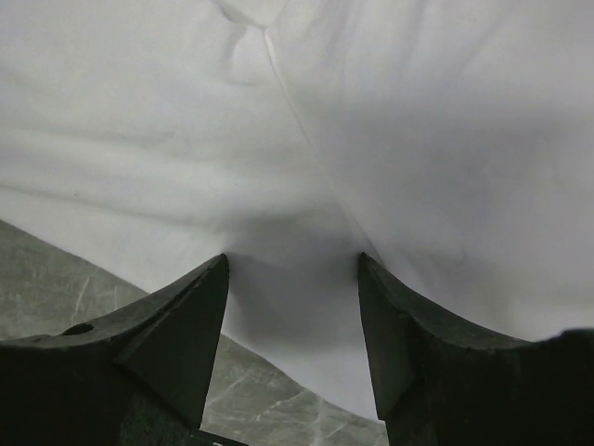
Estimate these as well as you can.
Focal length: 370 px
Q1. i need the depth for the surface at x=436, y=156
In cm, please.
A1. The depth is 13cm.

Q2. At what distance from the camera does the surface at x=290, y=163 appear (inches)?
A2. Around 5in.

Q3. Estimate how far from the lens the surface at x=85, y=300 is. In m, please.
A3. About 0.17m.

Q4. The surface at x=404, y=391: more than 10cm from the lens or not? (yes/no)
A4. No

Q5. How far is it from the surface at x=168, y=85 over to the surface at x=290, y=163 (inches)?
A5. Best guess: 2in.

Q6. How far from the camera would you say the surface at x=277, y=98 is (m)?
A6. I'd say 0.12m.

